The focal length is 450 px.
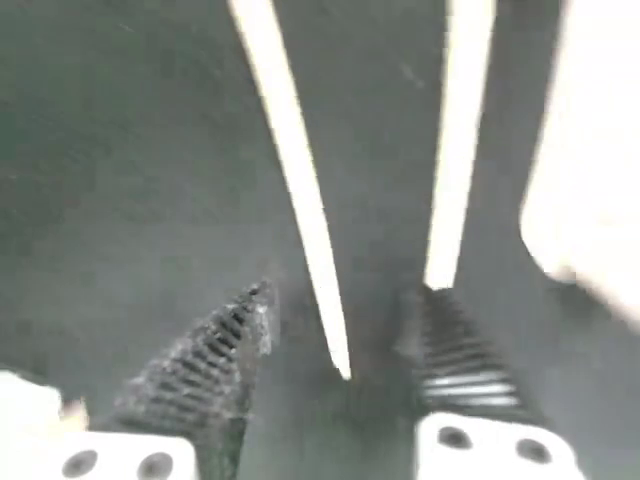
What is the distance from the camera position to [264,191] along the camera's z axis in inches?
6.58

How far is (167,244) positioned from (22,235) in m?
0.049

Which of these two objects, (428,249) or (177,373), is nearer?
(177,373)

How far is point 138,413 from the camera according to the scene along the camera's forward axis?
82 millimetres

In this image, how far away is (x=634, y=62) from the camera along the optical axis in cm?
16.7

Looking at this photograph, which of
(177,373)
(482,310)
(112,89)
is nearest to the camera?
(177,373)

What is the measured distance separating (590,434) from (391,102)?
0.202 metres

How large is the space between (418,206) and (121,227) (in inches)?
4.38

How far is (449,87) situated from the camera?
16.4 cm

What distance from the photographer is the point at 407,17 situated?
0.154m

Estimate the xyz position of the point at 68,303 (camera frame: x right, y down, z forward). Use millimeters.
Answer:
(-93, 26, 172)

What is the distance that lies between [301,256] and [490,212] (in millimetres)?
78

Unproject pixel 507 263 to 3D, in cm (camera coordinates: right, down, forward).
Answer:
(8.1, 1.3, 19.2)

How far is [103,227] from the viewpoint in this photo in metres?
0.163

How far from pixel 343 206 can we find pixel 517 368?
116 mm

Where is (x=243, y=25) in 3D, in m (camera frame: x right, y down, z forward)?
(-0.023, -0.067, 0.147)

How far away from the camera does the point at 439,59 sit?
16.0cm

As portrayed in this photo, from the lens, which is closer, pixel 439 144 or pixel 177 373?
pixel 177 373

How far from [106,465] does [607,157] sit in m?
0.194

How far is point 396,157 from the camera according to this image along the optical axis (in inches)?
6.68

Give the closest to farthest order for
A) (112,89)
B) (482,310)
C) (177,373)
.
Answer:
(177,373) < (112,89) < (482,310)

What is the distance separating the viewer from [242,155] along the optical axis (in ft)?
0.530
